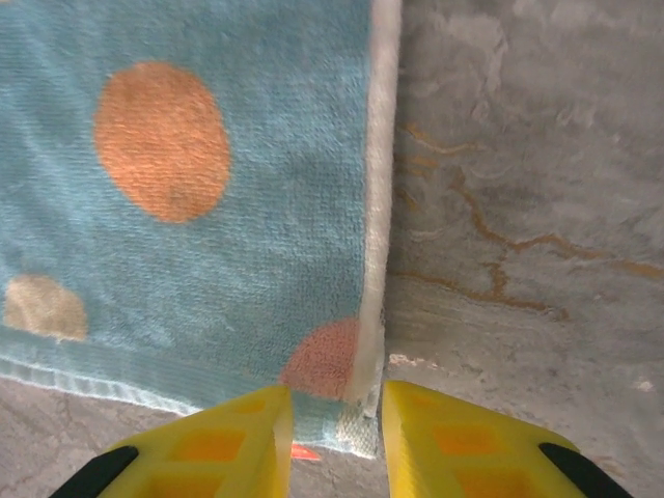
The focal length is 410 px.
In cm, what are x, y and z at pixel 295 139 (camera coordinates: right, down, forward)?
(-1.0, -2.9, 10.7)

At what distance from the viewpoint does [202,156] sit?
0.116 m

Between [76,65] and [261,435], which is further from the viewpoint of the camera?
[76,65]

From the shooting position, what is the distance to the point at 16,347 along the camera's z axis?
15.5 centimetres

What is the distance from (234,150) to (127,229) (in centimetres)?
4.8

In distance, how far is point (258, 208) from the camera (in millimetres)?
113

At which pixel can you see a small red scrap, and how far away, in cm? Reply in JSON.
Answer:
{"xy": [303, 452], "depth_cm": 13.1}

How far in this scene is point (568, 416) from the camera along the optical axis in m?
0.102

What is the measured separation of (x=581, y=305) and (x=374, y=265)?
0.051 m

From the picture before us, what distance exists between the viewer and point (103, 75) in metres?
0.122

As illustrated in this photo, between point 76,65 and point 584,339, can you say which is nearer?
point 584,339

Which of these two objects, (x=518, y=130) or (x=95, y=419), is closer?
(x=518, y=130)

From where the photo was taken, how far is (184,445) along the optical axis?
0.221 ft

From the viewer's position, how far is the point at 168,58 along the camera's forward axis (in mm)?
115

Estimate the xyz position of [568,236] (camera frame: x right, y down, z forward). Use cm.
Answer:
(5.5, -0.3, 9.4)

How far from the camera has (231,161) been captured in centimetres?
11.4

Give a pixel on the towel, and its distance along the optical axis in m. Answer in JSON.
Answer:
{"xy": [228, 259], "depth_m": 0.120}

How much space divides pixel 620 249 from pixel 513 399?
46 millimetres

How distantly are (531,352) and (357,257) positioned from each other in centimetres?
5.0
